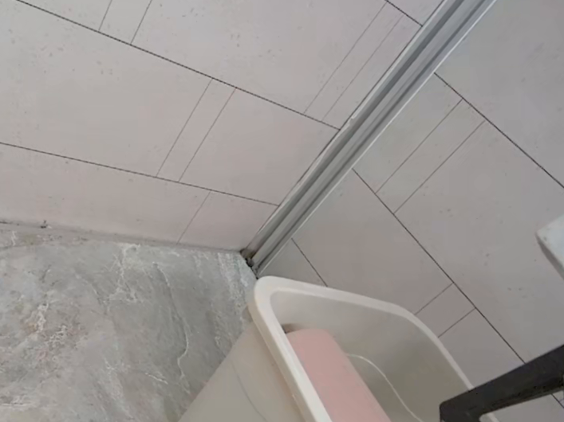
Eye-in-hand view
Please give distance of the surface at (389, 113) from the surface at (222, 321). Answer in a sentence.
=> I'd say 32.9 centimetres.
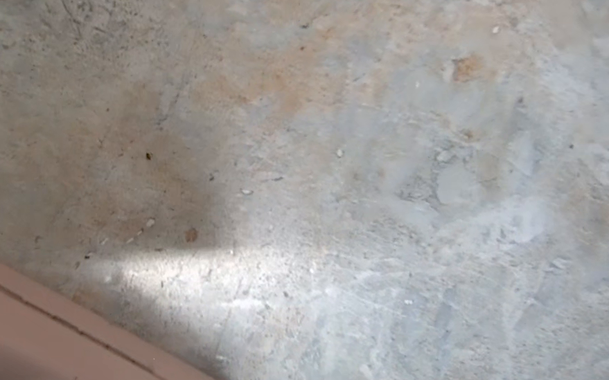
Please give distance of the surface at (307, 213) from the surface at (127, 318). Answer in a sentence.
=> I'd say 5.7 centimetres.
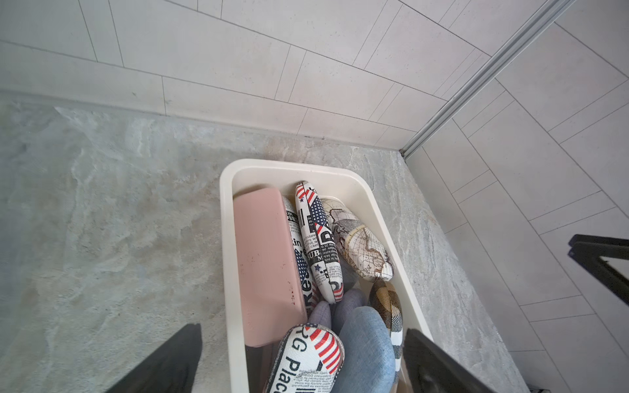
Please give distance of the surface at (367, 315) from the surface at (298, 196). Answer in a sentence.
=> I'd say 17.3 centimetres.
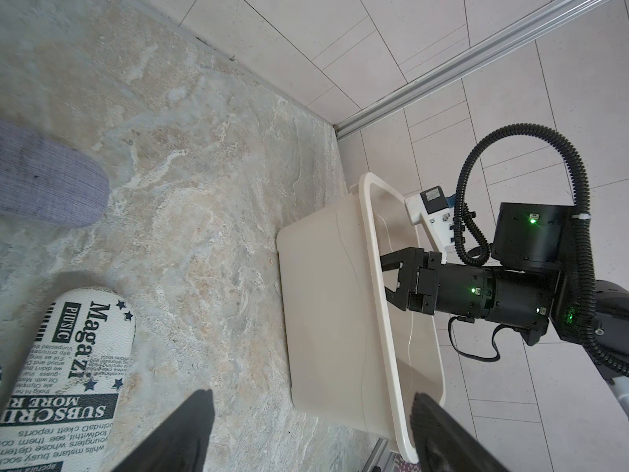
Please give distance of the surface at (511, 30) from the surface at (277, 83). Answer in a sentence.
=> I'd say 47.1 centimetres.
